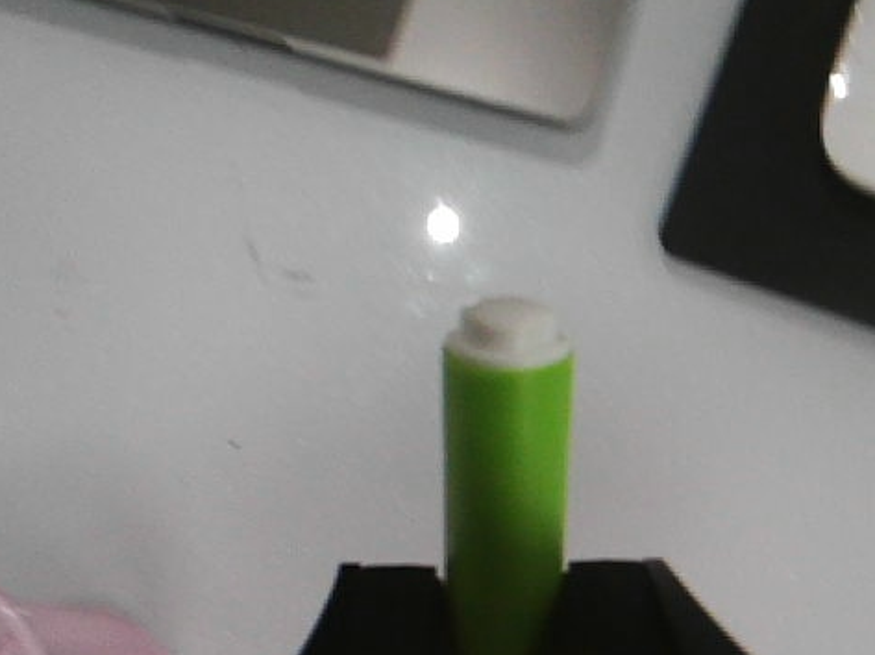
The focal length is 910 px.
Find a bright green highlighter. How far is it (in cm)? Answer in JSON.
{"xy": [507, 358], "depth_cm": 9.2}
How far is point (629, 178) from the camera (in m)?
0.364
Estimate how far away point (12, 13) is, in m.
0.397
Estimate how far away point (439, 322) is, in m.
0.349
